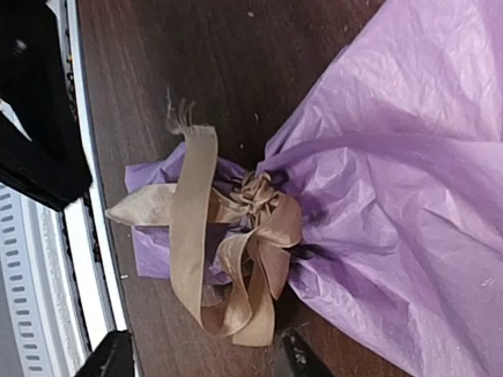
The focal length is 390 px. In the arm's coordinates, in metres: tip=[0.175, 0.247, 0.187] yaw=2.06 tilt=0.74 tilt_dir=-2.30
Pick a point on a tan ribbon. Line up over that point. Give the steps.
Tan ribbon: pixel (185, 205)
Going straight down, the gripper lands at: (268, 292)
Error right in the picture ≈ -0.045 m
Error up in the picture ≈ 0.051 m
Picture right, in the arm's axes = (cos(yaw), sin(yaw)) = (cos(2.06), sin(2.06)) = (-0.470, 0.883)
Picture up, in the arm's axes = (-sin(yaw), cos(yaw)) = (-0.883, -0.470)
Move = error right × picture right + error up × picture up = -0.045 × (-0.470, 0.883) + 0.051 × (-0.883, -0.470) = (-0.024, -0.064) m
New position = tip + move = (0.175, 0.247) + (-0.024, -0.064) = (0.151, 0.183) m
Length of the move = √((-0.024)² + (-0.064)²) = 0.068 m
Lined up before moving (within 0.02 m)? 0.068 ≥ 0.02, so no
